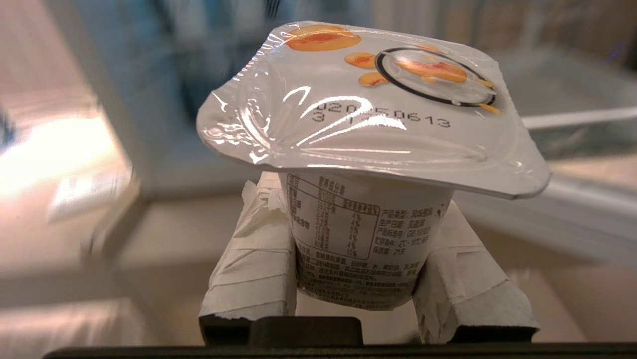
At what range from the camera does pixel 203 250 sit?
16.09 inches

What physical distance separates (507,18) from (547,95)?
194 mm

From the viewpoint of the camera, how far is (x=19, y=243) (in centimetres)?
45.6

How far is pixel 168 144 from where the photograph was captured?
0.505m

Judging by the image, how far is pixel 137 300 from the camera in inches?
18.30

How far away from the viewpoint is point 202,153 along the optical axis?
0.500 meters

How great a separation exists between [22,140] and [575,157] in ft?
3.719

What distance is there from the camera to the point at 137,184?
1.634ft

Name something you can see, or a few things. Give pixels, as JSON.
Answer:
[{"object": "cup", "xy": [366, 149]}]

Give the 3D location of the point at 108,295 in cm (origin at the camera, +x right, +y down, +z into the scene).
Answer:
(-29.7, 16.0, 45.4)

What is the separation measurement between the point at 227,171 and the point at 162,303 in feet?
0.684

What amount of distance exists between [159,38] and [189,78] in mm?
74

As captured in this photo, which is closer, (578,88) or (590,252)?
(590,252)

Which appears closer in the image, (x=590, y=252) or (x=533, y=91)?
(x=590, y=252)

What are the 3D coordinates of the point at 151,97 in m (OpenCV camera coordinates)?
(-0.245, -0.122, 0.469)

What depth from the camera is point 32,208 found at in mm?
527

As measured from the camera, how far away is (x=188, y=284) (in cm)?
43.3

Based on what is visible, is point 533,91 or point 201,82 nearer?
point 201,82
